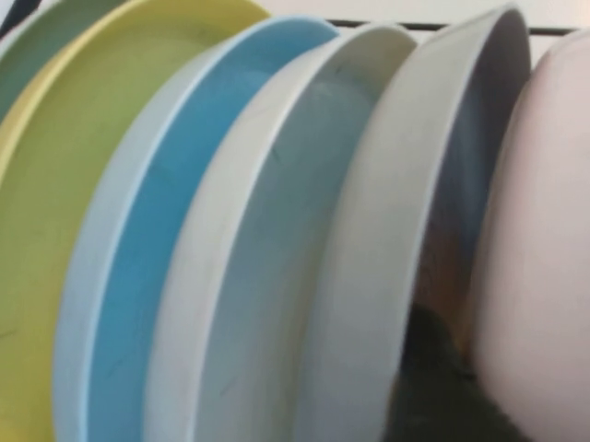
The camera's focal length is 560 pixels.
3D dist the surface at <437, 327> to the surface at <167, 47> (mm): 120
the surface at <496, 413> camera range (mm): 71
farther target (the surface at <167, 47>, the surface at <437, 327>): surface at <167, 47>
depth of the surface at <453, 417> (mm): 70
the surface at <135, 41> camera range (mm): 162
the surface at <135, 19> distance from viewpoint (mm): 158
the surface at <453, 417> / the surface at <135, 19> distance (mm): 136
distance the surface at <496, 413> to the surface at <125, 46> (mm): 137
